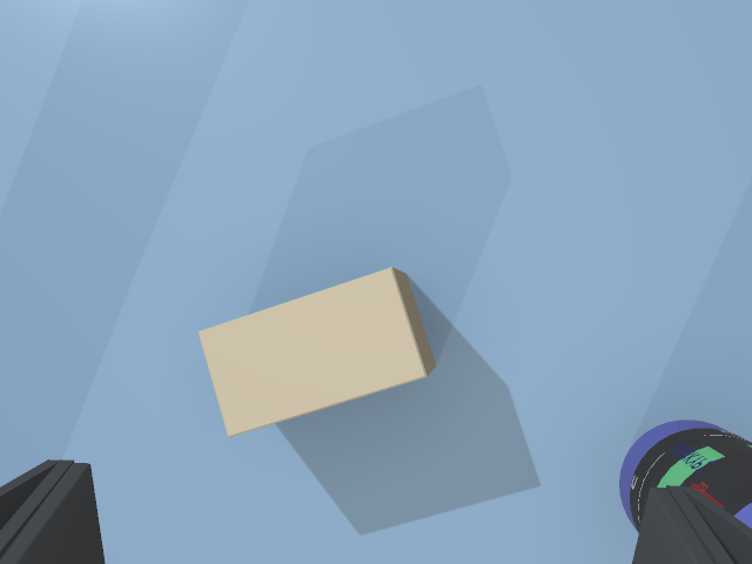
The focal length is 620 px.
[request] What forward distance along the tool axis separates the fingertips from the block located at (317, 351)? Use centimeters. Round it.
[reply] Approx. 10 cm.
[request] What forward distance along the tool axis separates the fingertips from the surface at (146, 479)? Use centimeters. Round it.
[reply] Approx. 13 cm.
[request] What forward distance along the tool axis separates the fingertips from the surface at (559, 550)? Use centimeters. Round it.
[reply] Approx. 10 cm.
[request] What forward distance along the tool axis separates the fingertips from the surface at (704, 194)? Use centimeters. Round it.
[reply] Approx. 14 cm.
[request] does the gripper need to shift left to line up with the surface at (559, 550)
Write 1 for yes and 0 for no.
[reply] 0
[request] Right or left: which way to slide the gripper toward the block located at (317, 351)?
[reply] It's left for the block located at (317, 351).
